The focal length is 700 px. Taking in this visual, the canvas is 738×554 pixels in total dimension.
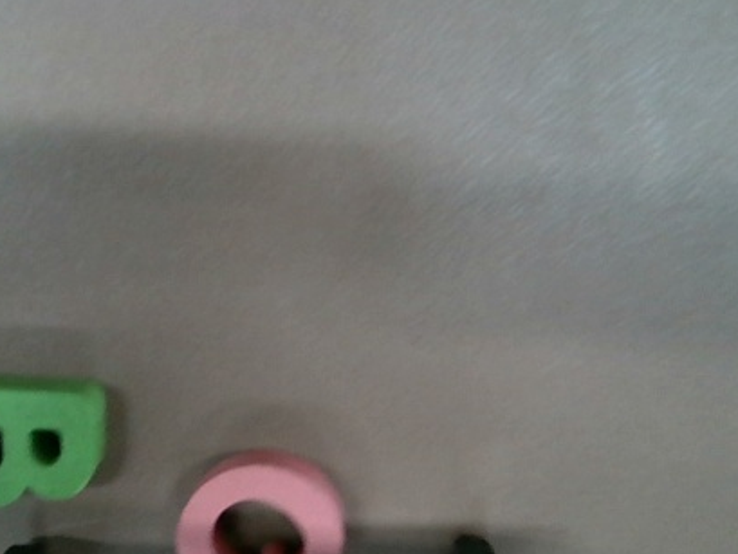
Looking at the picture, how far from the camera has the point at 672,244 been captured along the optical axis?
5.39 inches

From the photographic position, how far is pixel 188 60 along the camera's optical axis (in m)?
0.125

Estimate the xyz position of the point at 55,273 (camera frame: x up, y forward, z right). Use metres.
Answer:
(0.001, 0.130, -0.061)

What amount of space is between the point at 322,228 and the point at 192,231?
0.081 ft

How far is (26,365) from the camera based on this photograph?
0.132 m

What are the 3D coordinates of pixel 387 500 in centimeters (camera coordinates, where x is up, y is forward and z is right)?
(-4.5, 14.1, 0.4)

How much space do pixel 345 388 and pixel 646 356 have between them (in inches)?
2.30

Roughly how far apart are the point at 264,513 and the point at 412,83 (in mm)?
89

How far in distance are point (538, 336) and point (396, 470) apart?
1.52 inches

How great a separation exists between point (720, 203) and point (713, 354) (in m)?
0.029

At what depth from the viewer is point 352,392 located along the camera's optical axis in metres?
0.137

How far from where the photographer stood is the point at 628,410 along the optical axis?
142mm

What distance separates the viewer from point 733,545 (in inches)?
5.82

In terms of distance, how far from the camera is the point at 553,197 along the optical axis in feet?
0.439

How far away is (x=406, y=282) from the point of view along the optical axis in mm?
134

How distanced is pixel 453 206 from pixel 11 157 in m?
0.083

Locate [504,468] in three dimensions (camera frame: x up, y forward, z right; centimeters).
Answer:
(-3.8, 14.2, 2.7)

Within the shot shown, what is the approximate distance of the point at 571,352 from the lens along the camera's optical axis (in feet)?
0.456
